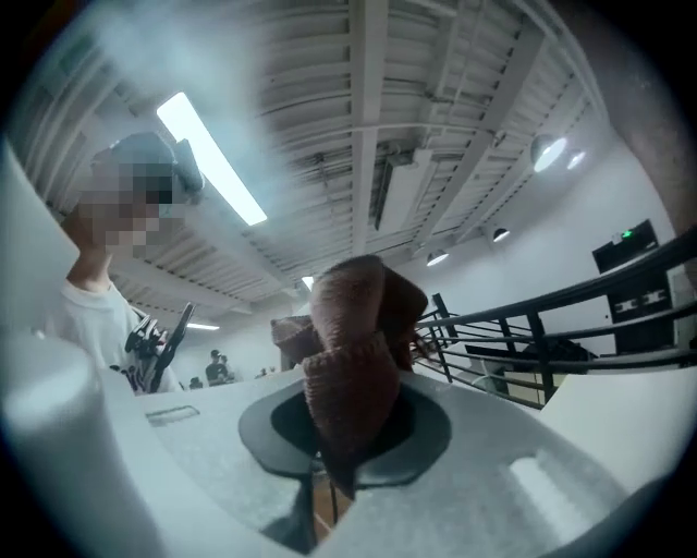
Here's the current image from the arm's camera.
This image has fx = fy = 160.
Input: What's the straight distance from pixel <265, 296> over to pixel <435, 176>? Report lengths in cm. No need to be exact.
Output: 527cm
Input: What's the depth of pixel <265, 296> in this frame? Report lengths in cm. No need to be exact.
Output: 479cm
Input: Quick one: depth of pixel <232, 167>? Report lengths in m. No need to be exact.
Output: 0.82m
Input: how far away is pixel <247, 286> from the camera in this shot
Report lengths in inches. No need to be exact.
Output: 147in
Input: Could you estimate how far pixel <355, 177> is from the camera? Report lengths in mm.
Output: 1815mm
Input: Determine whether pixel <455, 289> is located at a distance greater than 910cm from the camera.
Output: no
